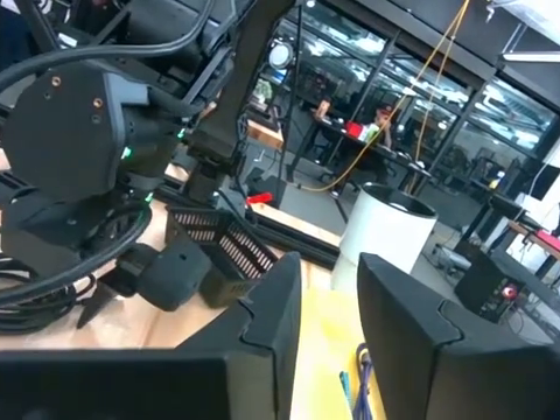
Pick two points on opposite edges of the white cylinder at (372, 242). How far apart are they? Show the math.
Physical size ≈ 9.8 cm
Edges: (346, 231), (416, 260)
Size in pixels = sqrt((416 - 346)^2 + (260 - 231)^2) = 76 px
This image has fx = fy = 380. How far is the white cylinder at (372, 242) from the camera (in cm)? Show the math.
Depth = focal length * physical size / size in pixels = 380 * 9.8 / 76 = 49.0 cm
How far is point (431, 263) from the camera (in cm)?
368.3
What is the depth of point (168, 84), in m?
0.258
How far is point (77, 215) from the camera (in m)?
0.255
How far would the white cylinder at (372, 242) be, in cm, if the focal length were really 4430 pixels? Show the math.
Depth = focal length * physical size / size in pixels = 4430 * 9.8 / 76 = 571.2 cm
